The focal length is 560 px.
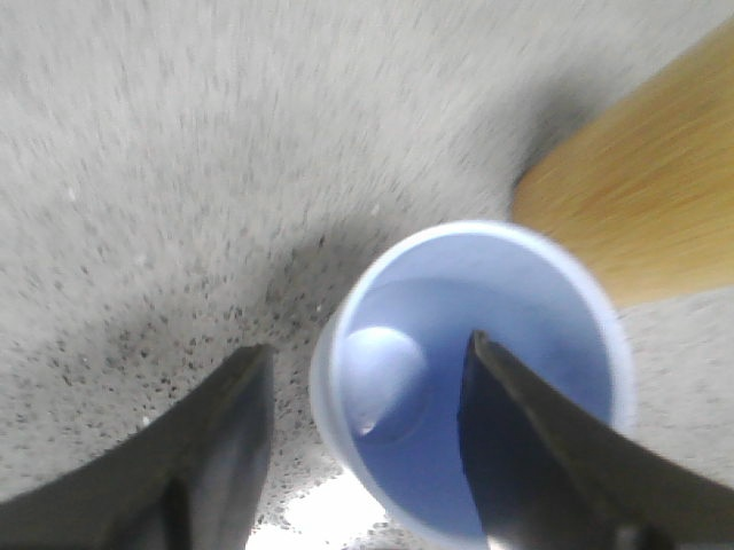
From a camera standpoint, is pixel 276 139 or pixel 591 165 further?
pixel 276 139

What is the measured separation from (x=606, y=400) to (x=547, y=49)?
214 millimetres

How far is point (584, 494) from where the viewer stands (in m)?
0.070

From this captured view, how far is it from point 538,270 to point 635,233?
6.4 centimetres

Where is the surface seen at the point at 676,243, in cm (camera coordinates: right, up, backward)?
(10.1, 0.2, -18.6)

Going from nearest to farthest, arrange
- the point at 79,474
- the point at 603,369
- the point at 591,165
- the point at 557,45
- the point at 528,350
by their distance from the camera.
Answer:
the point at 79,474 < the point at 603,369 < the point at 528,350 < the point at 591,165 < the point at 557,45

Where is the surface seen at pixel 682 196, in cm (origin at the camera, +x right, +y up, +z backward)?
(9.6, 1.6, -17.2)

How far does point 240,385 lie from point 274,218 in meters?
0.151

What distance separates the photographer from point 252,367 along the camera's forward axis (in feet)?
0.346

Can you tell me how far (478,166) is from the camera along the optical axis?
0.897 ft

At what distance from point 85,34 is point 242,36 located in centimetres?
6.6

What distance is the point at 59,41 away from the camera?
0.783ft

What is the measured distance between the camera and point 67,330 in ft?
0.698

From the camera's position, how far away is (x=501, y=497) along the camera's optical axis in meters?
0.096

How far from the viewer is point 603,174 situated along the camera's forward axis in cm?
20.3

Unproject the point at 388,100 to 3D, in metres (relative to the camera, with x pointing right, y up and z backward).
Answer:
(0.010, 0.072, -0.270)

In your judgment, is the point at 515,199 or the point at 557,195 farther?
the point at 515,199

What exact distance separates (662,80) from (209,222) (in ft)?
0.576

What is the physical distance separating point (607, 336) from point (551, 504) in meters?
0.081

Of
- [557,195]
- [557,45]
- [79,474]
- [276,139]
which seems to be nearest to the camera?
[79,474]

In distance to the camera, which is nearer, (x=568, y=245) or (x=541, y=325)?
(x=541, y=325)

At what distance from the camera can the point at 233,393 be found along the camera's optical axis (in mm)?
94

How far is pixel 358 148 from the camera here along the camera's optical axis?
261mm
